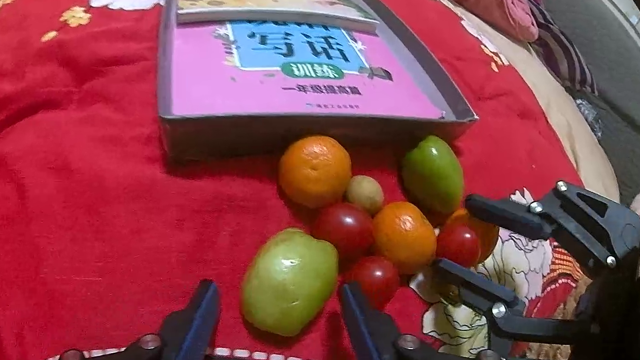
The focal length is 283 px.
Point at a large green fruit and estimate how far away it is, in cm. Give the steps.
Pixel: (289, 288)
Edge pixels: (261, 329), (314, 238)
Span in the image = sqrt((314 - 261)^2 + (329 - 238)^2) = 105 px
True span: about 4.5 cm
Depth = focal length * true span / span in the image = 283 * 4.5 / 105 = 12.1 cm
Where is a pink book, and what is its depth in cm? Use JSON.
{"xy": [289, 80], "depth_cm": 18.6}
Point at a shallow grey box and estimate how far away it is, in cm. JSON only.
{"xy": [243, 137], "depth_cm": 14.0}
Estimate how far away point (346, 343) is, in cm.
13.1
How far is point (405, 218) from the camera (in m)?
0.145
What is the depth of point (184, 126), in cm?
12.1
